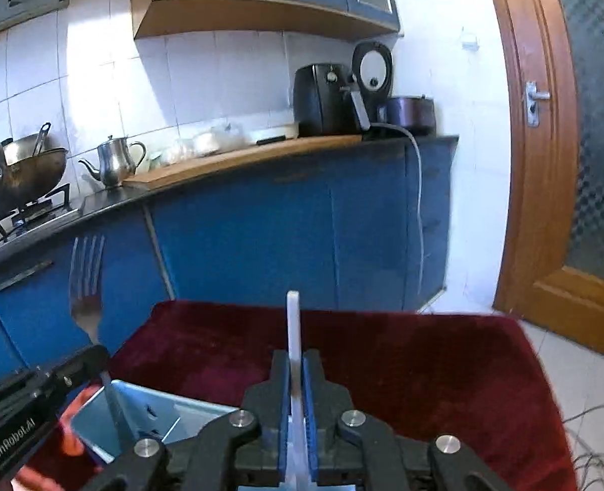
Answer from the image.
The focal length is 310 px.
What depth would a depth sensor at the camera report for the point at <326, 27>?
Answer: 111.4cm.
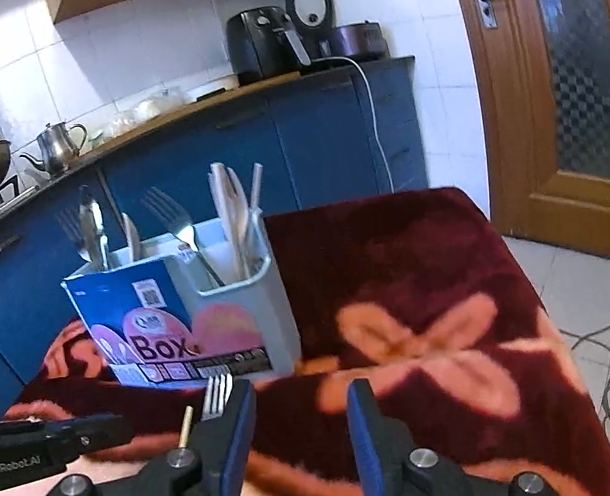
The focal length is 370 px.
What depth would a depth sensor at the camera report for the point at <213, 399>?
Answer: 26.1cm.
